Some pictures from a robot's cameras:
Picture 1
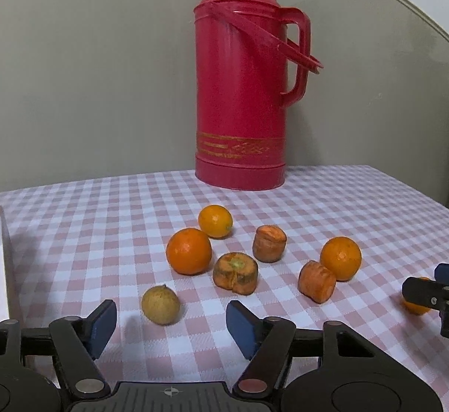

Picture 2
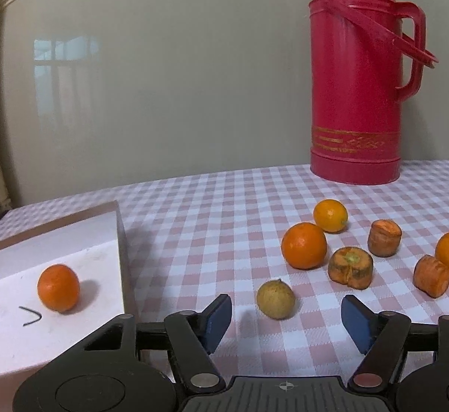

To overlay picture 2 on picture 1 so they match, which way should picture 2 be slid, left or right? Left.
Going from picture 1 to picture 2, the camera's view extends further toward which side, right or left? Left.
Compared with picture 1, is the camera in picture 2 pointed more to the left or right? Left.
